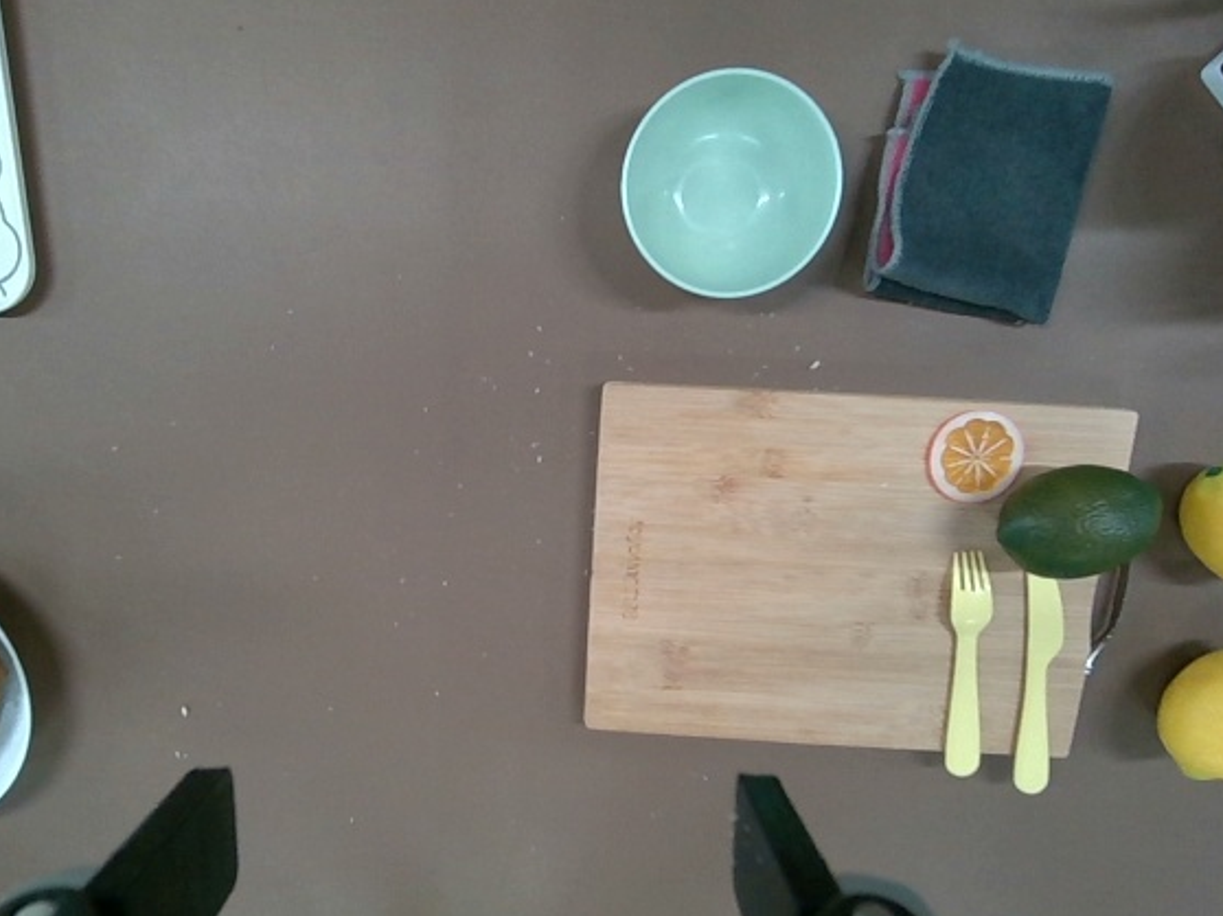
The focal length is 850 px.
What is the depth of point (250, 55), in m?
0.511
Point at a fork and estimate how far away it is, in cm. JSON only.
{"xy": [969, 612], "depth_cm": 53.4}
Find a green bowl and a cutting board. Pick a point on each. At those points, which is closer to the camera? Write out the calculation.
Green bowl: at (730, 169), depth ≈ 49.3 cm
Cutting board: at (774, 542), depth ≈ 54.3 cm
Comparison: 49.3 < 54.3
Answer: green bowl
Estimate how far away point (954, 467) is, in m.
0.521
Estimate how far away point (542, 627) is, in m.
0.582
